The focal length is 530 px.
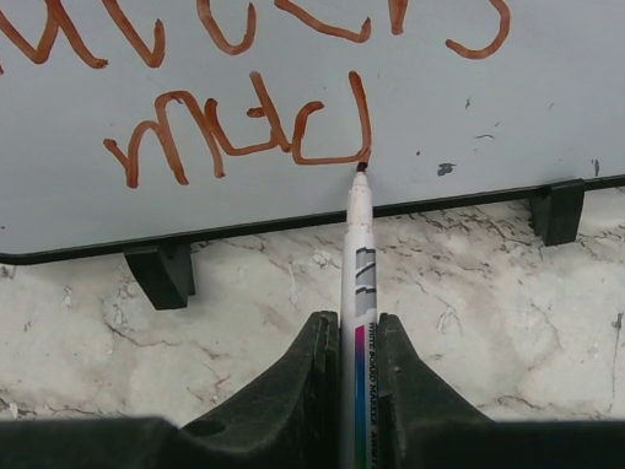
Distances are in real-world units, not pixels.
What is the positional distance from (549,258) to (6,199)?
0.209m

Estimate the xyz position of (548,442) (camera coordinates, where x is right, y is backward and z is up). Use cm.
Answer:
(1.5, -3.2, -1.3)

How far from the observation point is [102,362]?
9.17 inches

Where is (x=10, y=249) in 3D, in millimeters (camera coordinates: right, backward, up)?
(-112, -214, -6)

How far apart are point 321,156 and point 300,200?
0.021 meters

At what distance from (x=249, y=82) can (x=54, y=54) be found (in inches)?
2.08

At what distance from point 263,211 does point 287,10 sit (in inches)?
2.99

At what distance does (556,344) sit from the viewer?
21.5cm

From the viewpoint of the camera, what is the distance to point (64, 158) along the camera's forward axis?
0.184 m

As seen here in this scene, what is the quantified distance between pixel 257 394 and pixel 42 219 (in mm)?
146

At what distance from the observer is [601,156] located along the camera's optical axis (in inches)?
7.21

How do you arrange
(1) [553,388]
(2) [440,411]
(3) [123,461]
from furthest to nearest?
(1) [553,388] > (2) [440,411] > (3) [123,461]

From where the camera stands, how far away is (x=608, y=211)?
8.71 inches

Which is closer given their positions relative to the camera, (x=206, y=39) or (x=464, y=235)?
(x=206, y=39)

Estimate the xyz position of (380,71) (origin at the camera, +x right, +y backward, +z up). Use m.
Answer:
(0.021, -0.163, 0.049)

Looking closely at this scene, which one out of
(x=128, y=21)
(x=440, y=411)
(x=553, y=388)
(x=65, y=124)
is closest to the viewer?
(x=440, y=411)

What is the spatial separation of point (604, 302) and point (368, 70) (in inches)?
5.70

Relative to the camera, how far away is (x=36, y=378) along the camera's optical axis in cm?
23.5

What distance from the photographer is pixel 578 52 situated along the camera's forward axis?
0.157 metres

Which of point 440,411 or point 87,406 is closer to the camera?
point 440,411

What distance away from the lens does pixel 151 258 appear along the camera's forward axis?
20.1cm

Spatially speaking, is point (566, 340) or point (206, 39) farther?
point (566, 340)

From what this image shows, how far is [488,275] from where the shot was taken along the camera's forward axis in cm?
22.2
